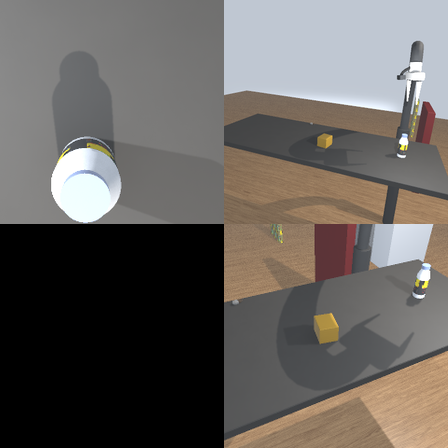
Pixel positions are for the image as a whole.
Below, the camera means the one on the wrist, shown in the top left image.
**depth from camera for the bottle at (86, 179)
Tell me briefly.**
Approximately 0.294 m.

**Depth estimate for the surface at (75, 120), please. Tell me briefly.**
Depth: 0.421 m.

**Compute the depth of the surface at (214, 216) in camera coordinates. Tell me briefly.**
Close to 0.430 m.

